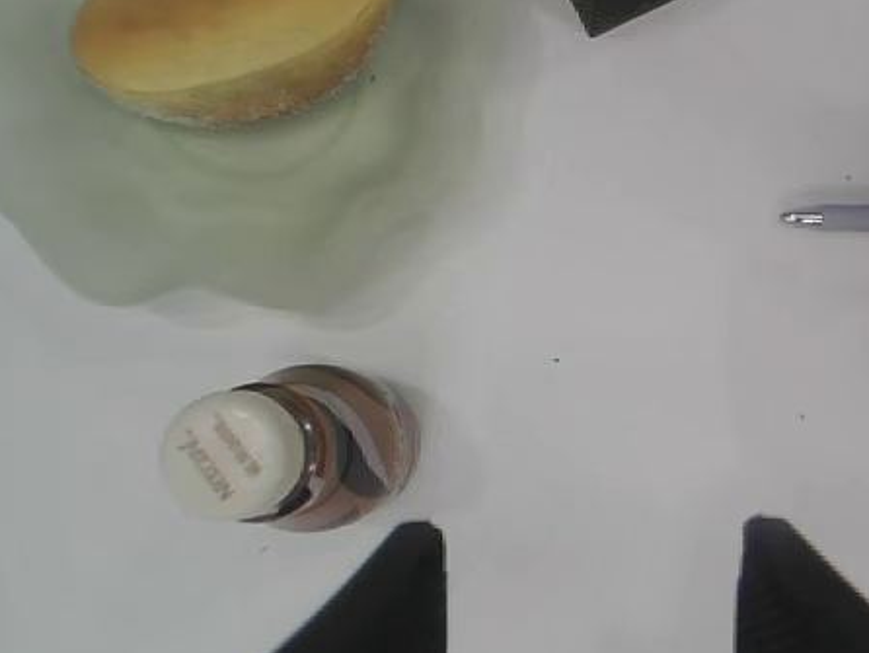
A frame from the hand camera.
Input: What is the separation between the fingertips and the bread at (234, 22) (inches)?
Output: Around 11.6 in.
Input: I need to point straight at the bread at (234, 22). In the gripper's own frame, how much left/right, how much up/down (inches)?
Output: 5.0 in left; 2.1 in up.
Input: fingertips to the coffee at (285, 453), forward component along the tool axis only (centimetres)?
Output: Around 11.7 cm.
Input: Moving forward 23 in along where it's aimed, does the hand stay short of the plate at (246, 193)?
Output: No.
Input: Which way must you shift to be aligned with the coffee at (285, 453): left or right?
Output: Left.
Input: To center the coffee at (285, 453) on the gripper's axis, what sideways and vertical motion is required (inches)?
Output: 3.0 in left; 1.7 in down.
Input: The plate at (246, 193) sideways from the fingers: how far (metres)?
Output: 0.141 m left.
